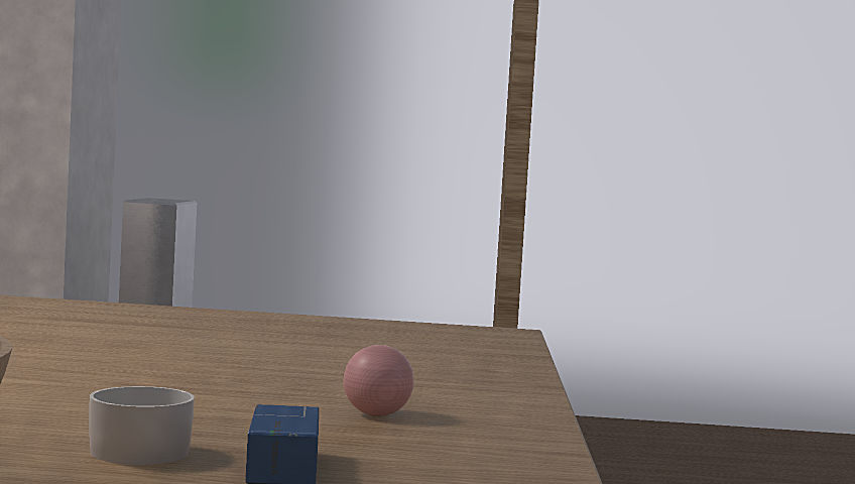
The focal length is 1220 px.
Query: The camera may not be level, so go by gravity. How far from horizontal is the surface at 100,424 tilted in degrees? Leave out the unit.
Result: 88
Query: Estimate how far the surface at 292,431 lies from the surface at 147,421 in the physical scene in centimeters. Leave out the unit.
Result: 7.3
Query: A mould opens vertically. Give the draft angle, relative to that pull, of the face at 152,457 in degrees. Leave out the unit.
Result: 6
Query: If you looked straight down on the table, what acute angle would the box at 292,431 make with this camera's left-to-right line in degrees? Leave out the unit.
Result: 85
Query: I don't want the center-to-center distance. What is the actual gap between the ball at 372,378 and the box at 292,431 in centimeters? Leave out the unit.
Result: 8.4
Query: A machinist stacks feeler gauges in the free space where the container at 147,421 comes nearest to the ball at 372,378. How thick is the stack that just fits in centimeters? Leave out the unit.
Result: 12.1
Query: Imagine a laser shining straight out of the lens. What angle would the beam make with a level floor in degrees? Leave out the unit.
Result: 4
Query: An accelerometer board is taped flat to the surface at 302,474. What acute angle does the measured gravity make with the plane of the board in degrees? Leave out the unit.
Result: 0
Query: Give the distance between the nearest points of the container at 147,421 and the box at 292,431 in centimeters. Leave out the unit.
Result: 3.1
